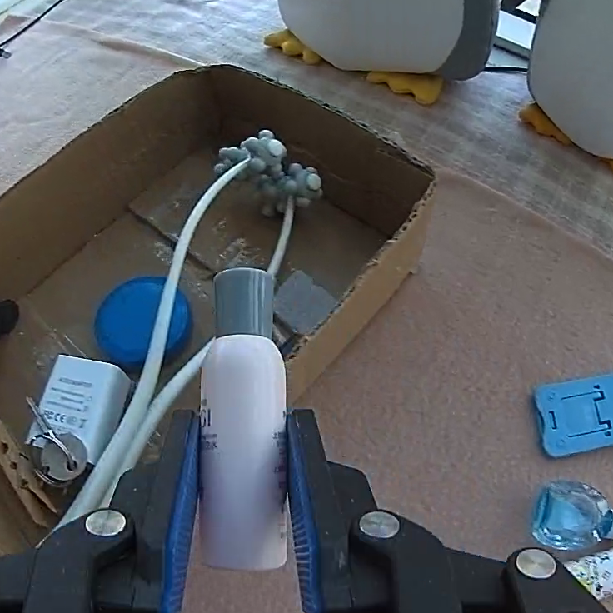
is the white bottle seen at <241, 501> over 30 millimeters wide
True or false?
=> false
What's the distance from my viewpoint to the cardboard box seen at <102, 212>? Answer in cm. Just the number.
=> 30.2
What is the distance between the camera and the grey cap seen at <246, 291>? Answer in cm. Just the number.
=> 12.7
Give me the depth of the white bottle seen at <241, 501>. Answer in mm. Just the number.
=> 106
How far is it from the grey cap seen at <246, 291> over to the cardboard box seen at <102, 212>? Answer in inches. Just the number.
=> 7.9
